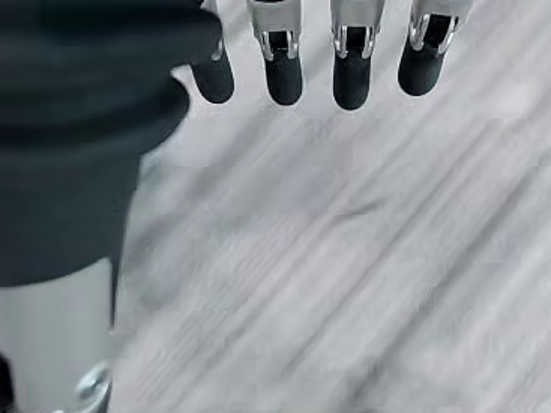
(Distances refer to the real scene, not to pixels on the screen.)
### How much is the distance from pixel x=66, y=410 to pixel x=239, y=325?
The real-world distance between pixel x=66, y=410 and pixel x=239, y=325 is approximately 45.7 centimetres.

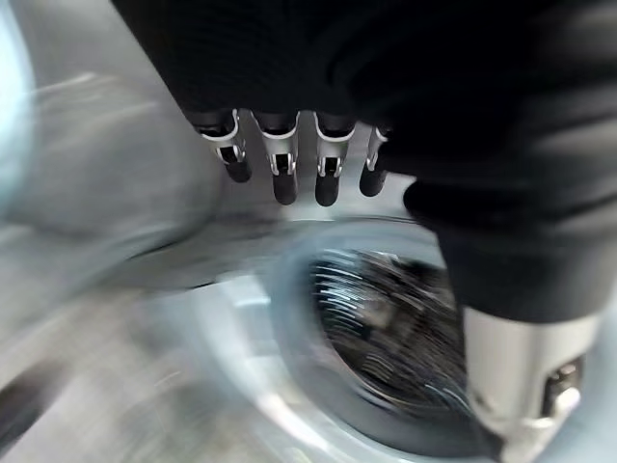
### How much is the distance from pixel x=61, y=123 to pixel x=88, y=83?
The real-world distance between pixel x=61, y=123 and pixel x=88, y=83 is approximately 3.0 centimetres.

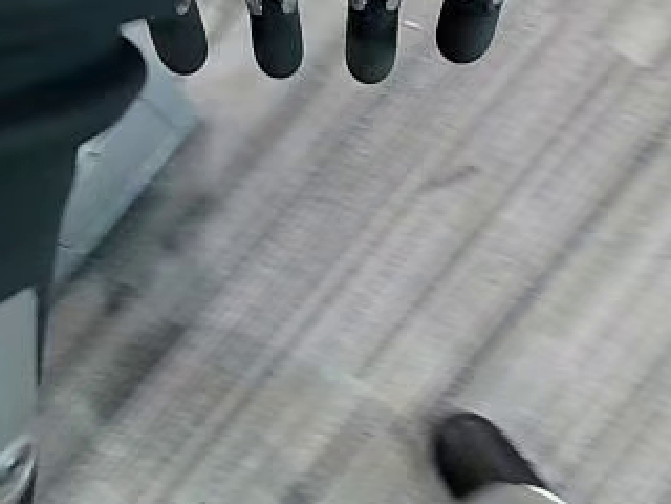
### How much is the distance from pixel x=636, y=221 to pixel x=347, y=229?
The real-world distance between pixel x=636, y=221 and pixel x=347, y=229 is approximately 26.3 centimetres.

